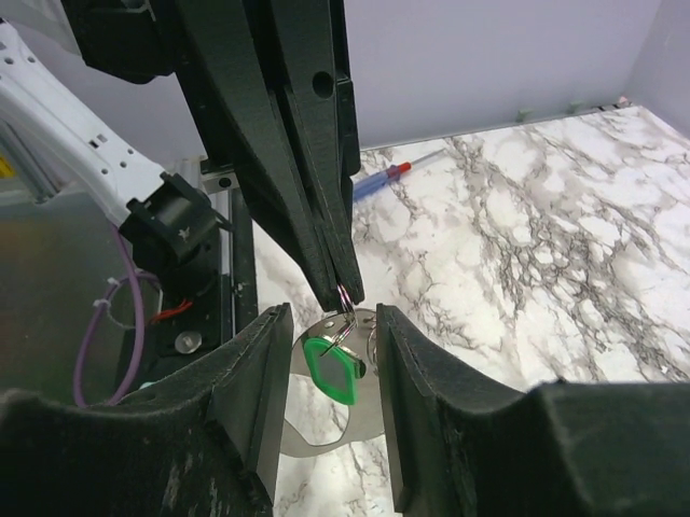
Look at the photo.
I'd like to know which is nearer the camera: the spot at pixel (115, 348) or the spot at pixel (252, 142).
The spot at pixel (252, 142)

Out of the spot at pixel (171, 16) and the spot at pixel (644, 373), which is closer in?
The spot at pixel (171, 16)

The spot at pixel (508, 243) — depth? Answer in millimeters.
546 mm

